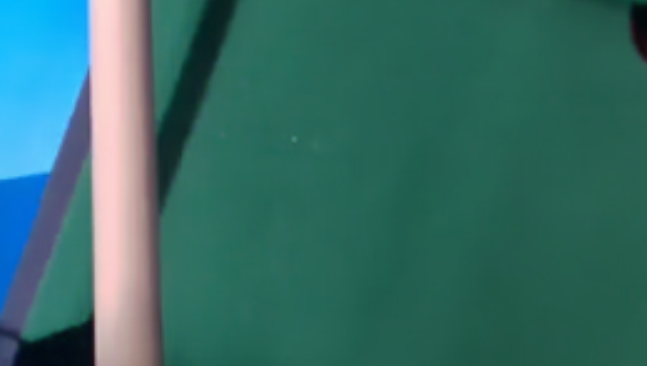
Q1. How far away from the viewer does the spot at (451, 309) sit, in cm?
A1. ~39.3 cm

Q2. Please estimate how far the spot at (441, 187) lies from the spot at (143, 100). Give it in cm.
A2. ~22.2 cm

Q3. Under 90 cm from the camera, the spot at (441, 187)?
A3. yes

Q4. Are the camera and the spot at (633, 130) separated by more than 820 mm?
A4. no

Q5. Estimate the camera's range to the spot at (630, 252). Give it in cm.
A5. ~39.3 cm

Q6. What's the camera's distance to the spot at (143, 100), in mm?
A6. ~172 mm

